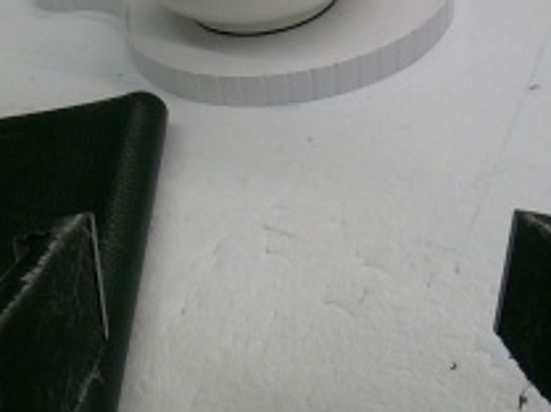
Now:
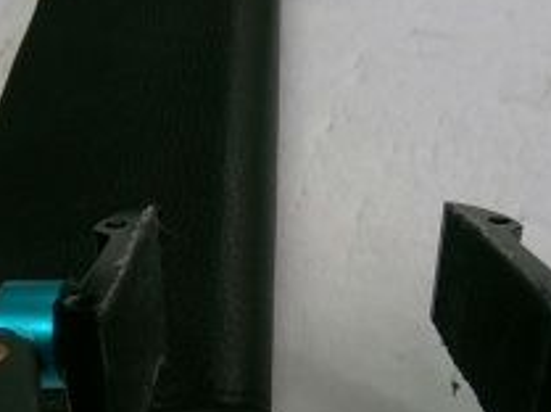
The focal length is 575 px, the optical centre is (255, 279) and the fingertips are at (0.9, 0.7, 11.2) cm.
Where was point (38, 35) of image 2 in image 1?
out of view
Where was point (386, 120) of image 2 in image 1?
[230, 309]
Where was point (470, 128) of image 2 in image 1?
[297, 326]
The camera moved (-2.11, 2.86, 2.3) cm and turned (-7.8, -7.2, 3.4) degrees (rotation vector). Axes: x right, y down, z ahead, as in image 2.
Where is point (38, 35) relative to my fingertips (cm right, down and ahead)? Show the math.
Same point in image 1: out of view, so can't triangulate
Depth by eye ≈ 20.0 cm
Right of the camera = (x - centre x) * depth / focal length = (38 - 255) * 20.0 / 575 = -7.5 cm
Down from the camera = (y - centre y) * depth / focal length = (35 - 279) * 20.0 / 575 = -8.5 cm
From the fingertips = (right, down, depth) - fingertips = (-7.5, -8.5, 20.0) - (0.9, 0.7, 11.2) = (-8.4, -9.2, 8.8) cm
Between the fingers? no
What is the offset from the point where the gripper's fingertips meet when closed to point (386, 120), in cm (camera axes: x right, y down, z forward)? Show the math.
Same point in image 1: (230, 309)
Lens distortion: small
Corrected for the turn = (230, 309) rotated by (7.8, 7.2, -3.4) degrees = (302, 230)
Parallax in y = 230 - 120 = 110 px
Pixels from centre = 230 - 279 = -49 px
Depth = (focal length * move down - pixels from centre * move ahead) / parallax = (575 * 2.86 - (-49) * 2.3) / 110 = (1644.5 - (-112.7)) / 110 = 1757.2 / 110 = 16.0 cm
Right of the camera = (x - centre x) * depth / focal length = (386 - 255) * 16.0 / 575 = 3.6 cm
Down from the camera = (y - centre y) * depth / focal length = (120 - 279) * 16.0 / 575 = -4.4 cm
From the fingertips = (right, down, depth) - fingertips = (3.6, -4.4, 16.0) - (0.9, 0.7, 11.2) = (2.7, -5.1, 4.8) cm
Between the fingers? no
